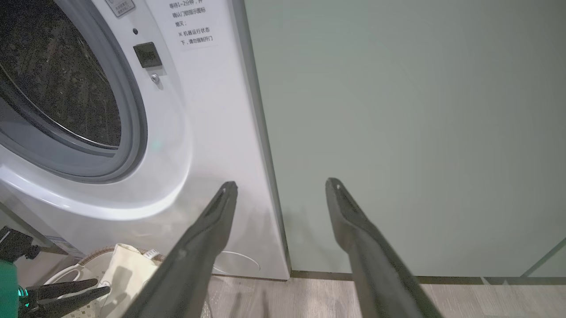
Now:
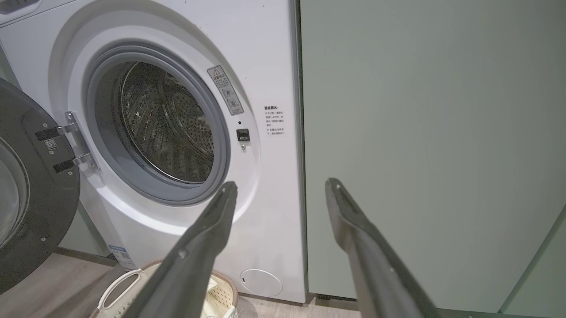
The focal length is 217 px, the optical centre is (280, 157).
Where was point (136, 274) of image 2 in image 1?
[75, 270]
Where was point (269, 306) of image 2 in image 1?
[248, 285]
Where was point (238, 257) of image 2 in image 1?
hidden
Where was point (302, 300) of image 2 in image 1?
[286, 277]
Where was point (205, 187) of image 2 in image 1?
[121, 154]
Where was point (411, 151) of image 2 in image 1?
[451, 55]
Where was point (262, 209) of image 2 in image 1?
[210, 179]
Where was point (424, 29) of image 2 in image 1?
out of view
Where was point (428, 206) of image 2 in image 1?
[464, 152]
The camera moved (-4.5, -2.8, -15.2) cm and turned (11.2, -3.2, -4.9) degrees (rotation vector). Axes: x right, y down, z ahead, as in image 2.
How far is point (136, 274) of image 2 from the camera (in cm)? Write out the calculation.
Match in image 1: (75, 270)
Lens distortion: too large to triangulate
Estimated depth ≈ 53.8 cm
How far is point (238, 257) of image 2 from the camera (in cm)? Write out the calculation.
Match in image 1: hidden, so can't triangulate
Estimated depth ≈ 51.8 cm
